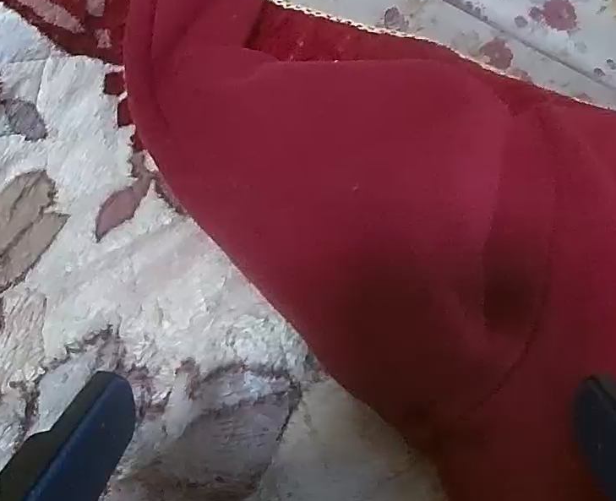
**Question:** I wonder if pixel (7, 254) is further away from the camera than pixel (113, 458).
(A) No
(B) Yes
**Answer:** (B) Yes

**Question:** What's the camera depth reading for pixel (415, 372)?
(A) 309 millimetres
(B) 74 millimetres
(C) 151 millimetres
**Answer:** (C) 151 millimetres

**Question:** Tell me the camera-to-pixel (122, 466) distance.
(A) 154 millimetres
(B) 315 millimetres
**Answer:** (A) 154 millimetres

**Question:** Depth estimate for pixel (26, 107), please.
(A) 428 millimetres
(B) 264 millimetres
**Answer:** (B) 264 millimetres

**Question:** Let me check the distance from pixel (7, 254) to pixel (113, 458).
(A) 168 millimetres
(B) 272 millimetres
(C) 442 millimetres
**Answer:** (A) 168 millimetres

